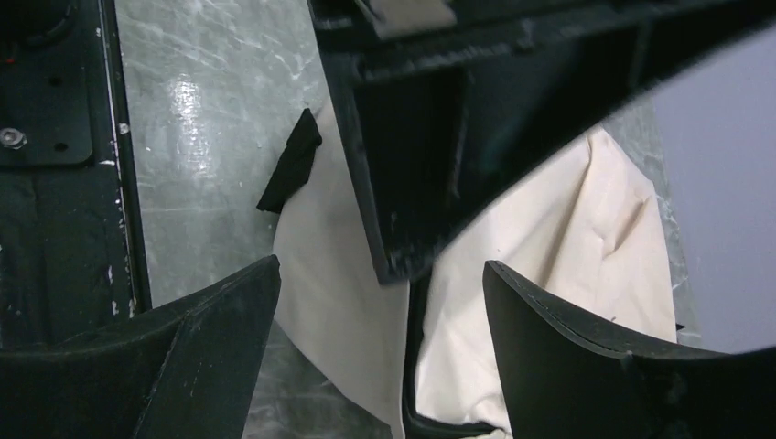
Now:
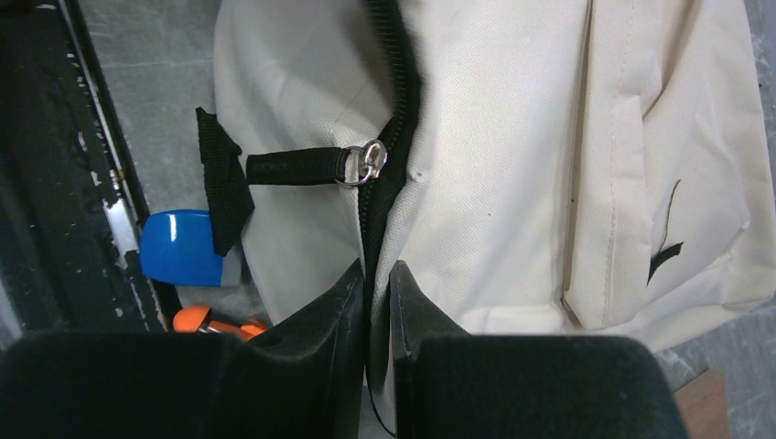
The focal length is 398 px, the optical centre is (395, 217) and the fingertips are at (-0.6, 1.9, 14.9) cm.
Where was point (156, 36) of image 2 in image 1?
[191, 187]
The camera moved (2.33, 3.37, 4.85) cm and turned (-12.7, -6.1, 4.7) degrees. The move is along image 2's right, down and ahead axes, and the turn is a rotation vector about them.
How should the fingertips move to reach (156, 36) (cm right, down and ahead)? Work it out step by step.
Match in image 1: (191, 187)
Lens distortion: small
With the camera's turn undone = (191, 187) rotated by (12.7, 6.1, -4.7) degrees = (230, 114)
Parallax in y = 114 − 36 = 78 px
Pixels from centre = 114 − 217 = -103 px
Depth = (focal length × move down − pixels from centre × move ahead) ÷ parallax = (398 × 3.37 − (-103) × 4.85) ÷ 78 = (1341.26 − (-499.55)) ÷ 78 = 1840.81 ÷ 78 = 23.6 cm
Right of the camera ≈ -14.4 cm
Down from the camera ≈ -10.9 cm
Offset = (right, down, depth) − fingertips = (-14.4, -10.9, 23.6) − (-0.6, 1.9, 14.9) = (-13.8, -12.8, 8.7) cm
If I closed now, would that point be between the fingertips? no
